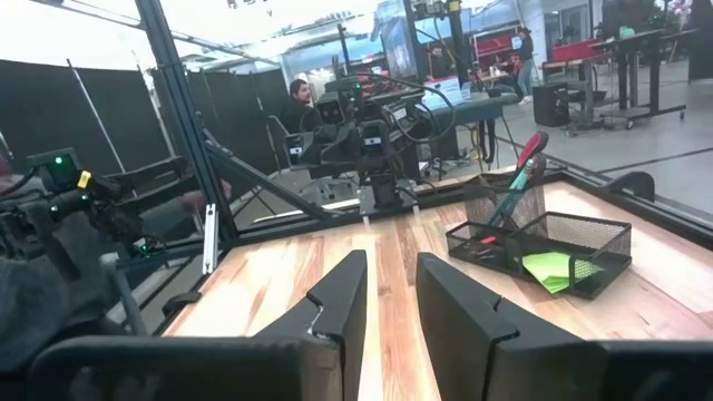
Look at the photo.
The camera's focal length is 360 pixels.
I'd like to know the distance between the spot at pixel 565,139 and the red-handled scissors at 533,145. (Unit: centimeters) Roughly 434.6 cm.
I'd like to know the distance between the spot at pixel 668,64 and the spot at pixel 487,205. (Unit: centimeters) Roughly 476.9 cm.
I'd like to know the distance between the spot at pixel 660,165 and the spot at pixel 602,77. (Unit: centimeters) Roughly 168.2 cm.
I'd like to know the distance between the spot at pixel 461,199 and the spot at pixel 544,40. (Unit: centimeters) Roughly 446.8 cm.
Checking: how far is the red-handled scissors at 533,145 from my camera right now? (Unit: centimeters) 47.9 cm or so.
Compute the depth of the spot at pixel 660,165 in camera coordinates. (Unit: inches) 114.6 in or so.
